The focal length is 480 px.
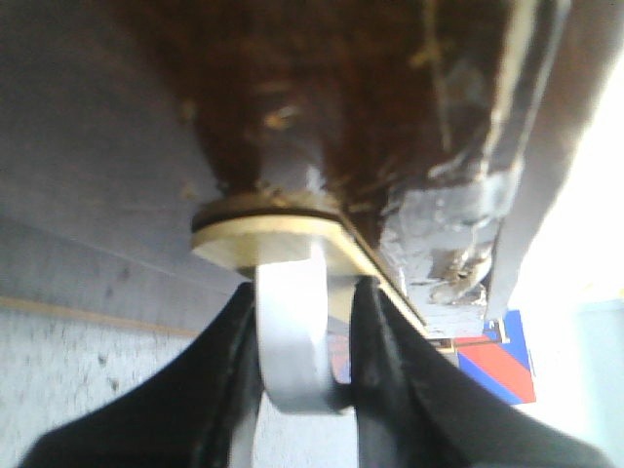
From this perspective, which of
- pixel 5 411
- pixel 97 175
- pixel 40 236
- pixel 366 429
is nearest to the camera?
pixel 97 175

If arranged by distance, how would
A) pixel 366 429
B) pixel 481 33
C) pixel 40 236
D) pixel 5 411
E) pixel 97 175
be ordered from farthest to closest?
pixel 5 411 > pixel 40 236 > pixel 366 429 > pixel 97 175 > pixel 481 33

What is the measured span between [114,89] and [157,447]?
1.71 inches

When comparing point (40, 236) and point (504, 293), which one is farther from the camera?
point (504, 293)

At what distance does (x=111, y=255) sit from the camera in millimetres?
158

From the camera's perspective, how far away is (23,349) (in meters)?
0.202

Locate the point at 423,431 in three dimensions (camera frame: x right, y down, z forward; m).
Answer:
(0.016, 0.032, 0.071)

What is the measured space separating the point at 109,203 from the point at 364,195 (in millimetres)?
45

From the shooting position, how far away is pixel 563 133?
72 millimetres

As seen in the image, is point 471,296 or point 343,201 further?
point 471,296

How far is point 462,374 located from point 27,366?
0.193m

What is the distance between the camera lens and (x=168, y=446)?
59mm

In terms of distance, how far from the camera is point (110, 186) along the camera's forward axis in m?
0.079

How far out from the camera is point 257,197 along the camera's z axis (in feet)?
0.274

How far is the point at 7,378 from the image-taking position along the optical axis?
0.635 feet

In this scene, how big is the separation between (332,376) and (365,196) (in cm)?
4.4

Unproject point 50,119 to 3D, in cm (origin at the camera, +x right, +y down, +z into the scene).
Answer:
(-3.3, -1.2, 6.1)

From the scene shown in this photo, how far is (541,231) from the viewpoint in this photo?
0.139m

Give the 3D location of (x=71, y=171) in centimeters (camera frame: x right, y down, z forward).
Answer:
(-3.7, -0.6, 7.4)

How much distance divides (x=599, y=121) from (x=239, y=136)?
5.3 cm

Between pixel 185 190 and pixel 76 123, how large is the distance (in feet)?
0.072

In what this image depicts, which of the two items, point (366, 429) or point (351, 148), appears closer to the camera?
point (351, 148)

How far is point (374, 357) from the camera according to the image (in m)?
0.095
